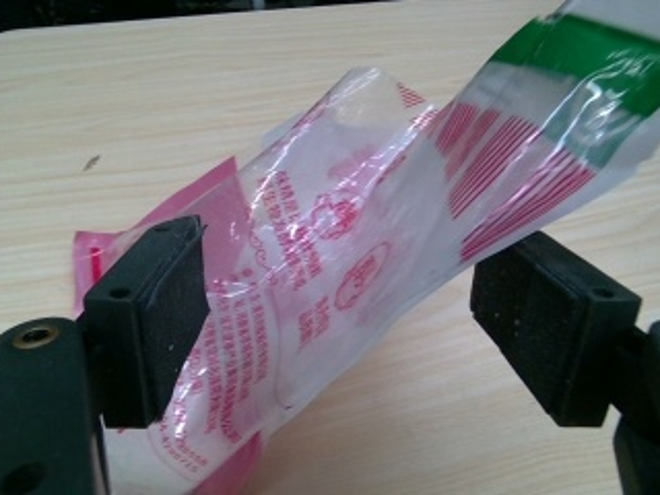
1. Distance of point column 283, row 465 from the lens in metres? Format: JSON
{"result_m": 0.168}
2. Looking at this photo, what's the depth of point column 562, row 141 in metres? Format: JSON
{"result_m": 0.072}
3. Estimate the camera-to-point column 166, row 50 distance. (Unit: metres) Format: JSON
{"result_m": 0.378}
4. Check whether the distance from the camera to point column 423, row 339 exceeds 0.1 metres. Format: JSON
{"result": true}
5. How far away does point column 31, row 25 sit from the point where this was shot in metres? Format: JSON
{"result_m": 1.145}
